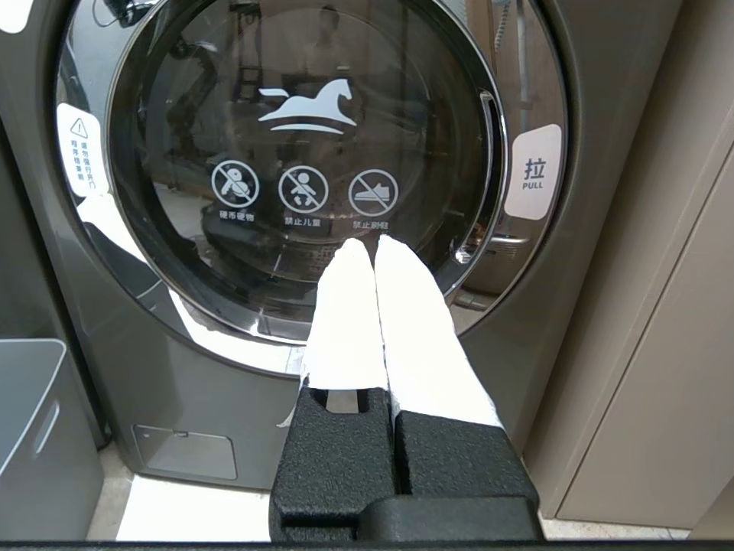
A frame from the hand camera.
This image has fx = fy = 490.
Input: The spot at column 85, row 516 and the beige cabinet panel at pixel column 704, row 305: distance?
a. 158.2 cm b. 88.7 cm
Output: b
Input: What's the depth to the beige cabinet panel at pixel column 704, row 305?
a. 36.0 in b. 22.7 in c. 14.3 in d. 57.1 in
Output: b
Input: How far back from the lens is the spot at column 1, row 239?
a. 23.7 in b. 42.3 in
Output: a
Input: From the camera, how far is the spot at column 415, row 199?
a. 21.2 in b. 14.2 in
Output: a
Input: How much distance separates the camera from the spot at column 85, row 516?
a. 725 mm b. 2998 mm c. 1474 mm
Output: a
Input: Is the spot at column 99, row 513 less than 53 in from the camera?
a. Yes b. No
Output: a
